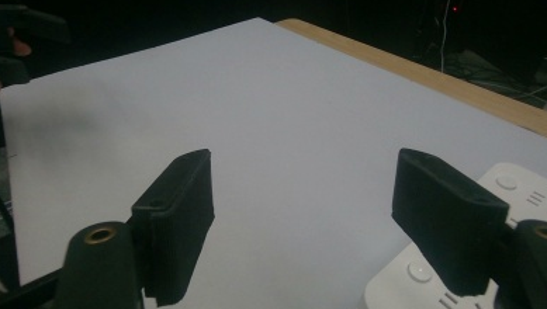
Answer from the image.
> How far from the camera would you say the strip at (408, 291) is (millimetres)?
Its depth is about 192 millimetres.
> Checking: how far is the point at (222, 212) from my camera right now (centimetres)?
28.2 centimetres or so.
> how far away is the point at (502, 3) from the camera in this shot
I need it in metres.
Roughly 1.555 metres from the viewpoint.
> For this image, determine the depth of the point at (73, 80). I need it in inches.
The depth is 19.1 inches.
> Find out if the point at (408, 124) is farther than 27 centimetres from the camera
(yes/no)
yes
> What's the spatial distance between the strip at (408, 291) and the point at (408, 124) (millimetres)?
Straight line: 237 millimetres.
